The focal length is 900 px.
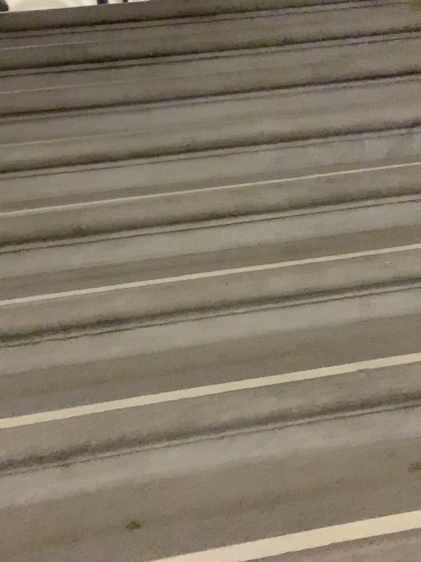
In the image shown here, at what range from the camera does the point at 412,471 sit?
1573 millimetres

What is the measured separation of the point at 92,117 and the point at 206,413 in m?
1.22

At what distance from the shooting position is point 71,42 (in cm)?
310

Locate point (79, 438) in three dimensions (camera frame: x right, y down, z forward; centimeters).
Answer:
(-23, 28, 163)

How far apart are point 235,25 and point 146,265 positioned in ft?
4.76

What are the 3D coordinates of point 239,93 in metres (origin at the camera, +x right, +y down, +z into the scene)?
(0.09, -0.57, 2.72)

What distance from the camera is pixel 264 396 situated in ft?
5.41

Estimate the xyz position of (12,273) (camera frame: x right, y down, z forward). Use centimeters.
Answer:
(-45, -2, 205)

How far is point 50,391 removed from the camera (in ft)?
5.68

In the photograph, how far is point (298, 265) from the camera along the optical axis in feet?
6.54

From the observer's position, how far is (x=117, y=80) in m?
2.80

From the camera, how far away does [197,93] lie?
2.72 metres

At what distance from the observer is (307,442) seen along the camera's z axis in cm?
167

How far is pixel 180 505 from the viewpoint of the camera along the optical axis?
1.52 m
